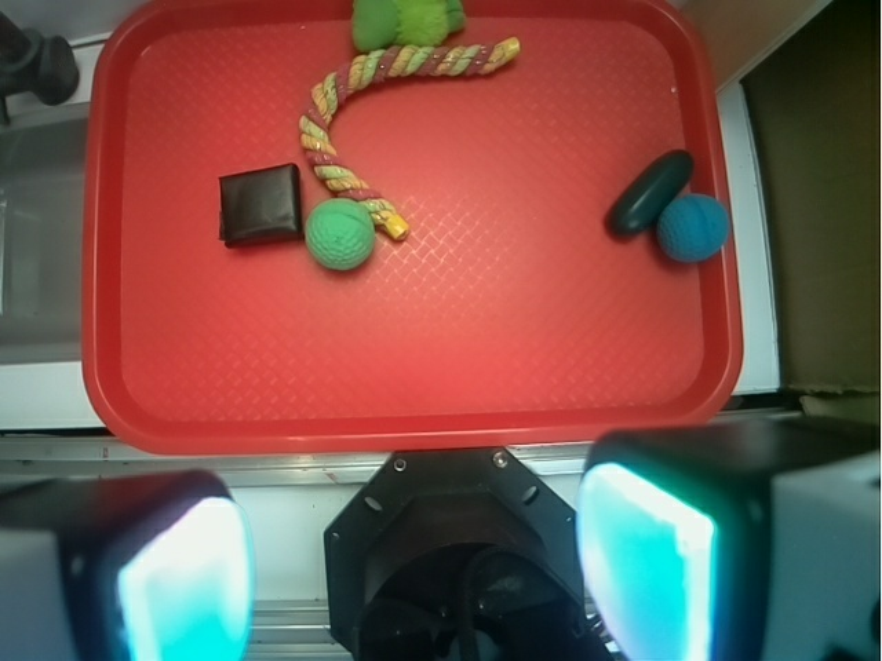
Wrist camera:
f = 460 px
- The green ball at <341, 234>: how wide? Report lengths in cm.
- About 3.9 centimeters.
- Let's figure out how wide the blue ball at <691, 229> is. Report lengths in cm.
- About 4.3 centimeters.
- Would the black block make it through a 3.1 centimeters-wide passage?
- No.
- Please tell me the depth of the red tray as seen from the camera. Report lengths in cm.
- About 28.3 centimeters.
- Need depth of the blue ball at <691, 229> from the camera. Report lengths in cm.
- About 26.6 centimeters.
